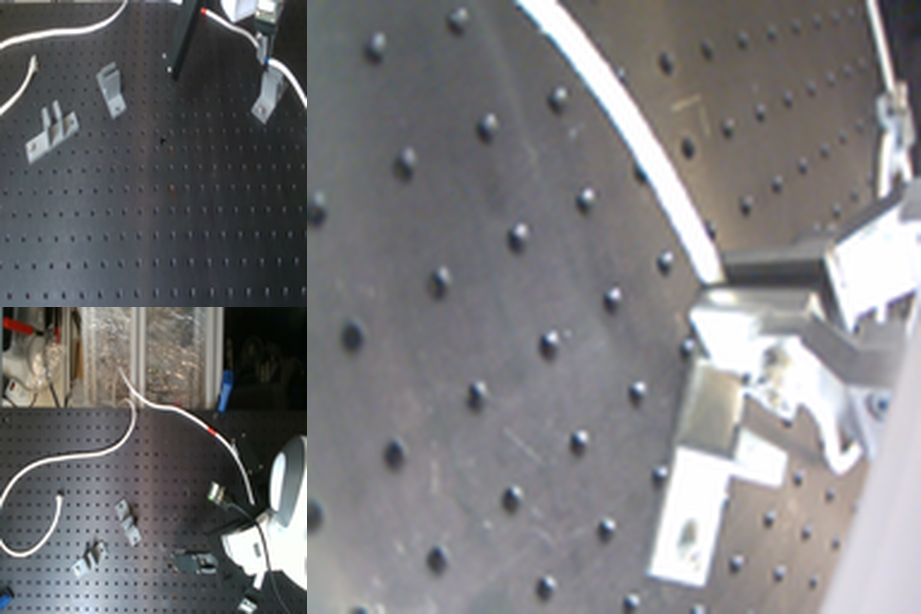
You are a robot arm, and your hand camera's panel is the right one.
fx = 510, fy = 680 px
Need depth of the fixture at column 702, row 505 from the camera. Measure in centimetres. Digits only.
18.1
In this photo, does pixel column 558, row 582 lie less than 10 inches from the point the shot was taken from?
yep
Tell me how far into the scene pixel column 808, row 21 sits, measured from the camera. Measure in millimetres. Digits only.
240
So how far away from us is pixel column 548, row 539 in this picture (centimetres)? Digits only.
14.5
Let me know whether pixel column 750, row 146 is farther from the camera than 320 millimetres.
nope
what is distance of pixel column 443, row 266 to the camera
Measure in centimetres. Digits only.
12.8
